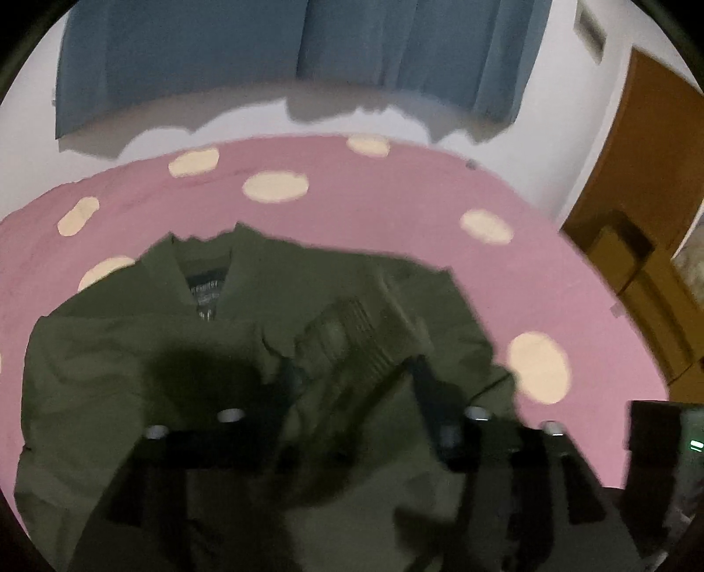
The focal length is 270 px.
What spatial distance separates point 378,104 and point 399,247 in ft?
2.05

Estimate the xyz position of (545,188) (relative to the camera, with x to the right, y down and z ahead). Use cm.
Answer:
(123.9, -68.2, 133.4)

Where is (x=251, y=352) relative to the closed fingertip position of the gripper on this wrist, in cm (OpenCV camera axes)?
(-8.3, 1.3, 7.2)

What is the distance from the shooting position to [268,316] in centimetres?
23.9

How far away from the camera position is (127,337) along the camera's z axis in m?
0.18

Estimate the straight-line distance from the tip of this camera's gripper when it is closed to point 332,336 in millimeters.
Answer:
102

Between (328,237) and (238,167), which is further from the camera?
(238,167)

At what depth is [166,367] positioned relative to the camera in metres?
0.18

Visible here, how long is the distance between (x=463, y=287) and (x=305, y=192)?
10.61 inches

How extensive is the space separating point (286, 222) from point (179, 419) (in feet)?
0.90

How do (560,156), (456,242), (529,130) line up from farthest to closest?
(560,156) → (529,130) → (456,242)

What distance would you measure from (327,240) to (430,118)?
0.77 meters

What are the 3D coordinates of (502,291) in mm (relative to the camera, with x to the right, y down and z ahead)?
(207, -3, 340)

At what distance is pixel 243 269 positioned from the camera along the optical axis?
261 mm

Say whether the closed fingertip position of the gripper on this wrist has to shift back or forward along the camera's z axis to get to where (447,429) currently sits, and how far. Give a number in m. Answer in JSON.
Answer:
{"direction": "back", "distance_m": 0.056}

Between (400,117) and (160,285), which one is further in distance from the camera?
(400,117)

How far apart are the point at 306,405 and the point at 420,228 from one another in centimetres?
31.1

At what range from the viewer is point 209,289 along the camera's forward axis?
248 mm

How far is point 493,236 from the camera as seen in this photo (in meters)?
0.43

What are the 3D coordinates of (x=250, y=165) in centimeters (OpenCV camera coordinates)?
(-18.5, -22.7, 41.3)

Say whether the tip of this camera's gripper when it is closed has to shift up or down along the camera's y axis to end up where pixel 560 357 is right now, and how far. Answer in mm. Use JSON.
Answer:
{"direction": "down", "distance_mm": 50}

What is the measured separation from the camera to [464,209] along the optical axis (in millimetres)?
475

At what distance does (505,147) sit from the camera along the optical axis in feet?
3.22

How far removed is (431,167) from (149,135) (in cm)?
75.7

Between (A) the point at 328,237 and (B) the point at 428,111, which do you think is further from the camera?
(B) the point at 428,111

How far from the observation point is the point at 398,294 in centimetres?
27.6

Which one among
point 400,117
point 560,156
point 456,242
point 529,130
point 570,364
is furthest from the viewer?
point 560,156
